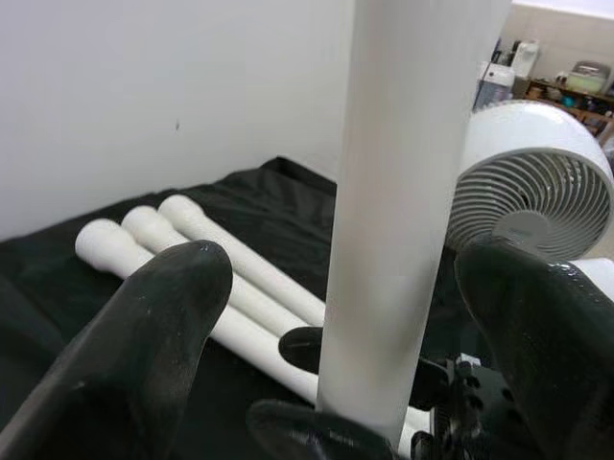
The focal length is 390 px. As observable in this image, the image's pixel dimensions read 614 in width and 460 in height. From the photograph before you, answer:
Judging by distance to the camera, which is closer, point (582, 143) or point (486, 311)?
point (486, 311)

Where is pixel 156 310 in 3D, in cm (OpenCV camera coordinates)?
(-2.6, 1.3, 6.5)

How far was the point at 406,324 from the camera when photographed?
118mm

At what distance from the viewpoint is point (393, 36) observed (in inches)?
3.53

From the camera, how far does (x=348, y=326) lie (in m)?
0.120

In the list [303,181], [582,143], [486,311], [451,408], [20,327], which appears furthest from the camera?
[303,181]

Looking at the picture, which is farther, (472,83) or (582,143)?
(582,143)

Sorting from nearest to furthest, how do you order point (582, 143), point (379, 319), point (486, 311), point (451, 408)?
1. point (486, 311)
2. point (379, 319)
3. point (451, 408)
4. point (582, 143)

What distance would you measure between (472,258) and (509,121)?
0.523m

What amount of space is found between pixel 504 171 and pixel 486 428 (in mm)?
459

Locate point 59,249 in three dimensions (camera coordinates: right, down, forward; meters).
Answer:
(-0.275, 0.021, 0.420)

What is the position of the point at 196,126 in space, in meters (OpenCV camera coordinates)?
(-0.167, -0.149, 0.557)

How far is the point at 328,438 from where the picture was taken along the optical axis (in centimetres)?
13.0

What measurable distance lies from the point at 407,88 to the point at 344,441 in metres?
0.112

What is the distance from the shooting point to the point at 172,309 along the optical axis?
0.068m

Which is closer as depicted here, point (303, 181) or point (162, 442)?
point (162, 442)

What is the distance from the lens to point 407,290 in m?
0.111

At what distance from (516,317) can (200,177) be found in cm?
58.0

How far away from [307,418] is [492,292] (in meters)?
0.083

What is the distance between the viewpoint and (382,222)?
0.343 feet

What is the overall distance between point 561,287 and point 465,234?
536 millimetres

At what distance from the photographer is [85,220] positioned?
46.4 centimetres

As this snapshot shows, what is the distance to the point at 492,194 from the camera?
1.766ft
